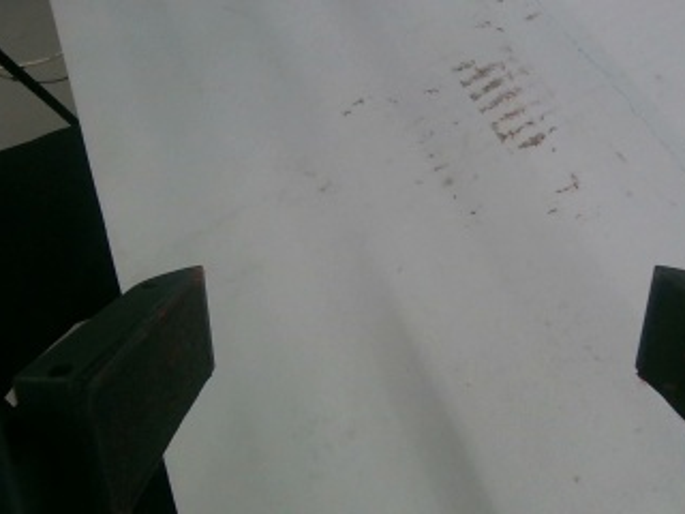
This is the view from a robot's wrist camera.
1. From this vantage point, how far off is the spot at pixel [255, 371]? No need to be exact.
~289 mm
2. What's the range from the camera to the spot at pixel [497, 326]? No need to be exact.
~270 mm
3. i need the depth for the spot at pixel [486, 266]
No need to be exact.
~285 mm
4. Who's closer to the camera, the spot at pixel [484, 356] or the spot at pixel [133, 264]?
the spot at pixel [484, 356]
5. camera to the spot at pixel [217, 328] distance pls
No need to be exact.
~304 mm
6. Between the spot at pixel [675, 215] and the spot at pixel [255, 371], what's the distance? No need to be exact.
~277 mm
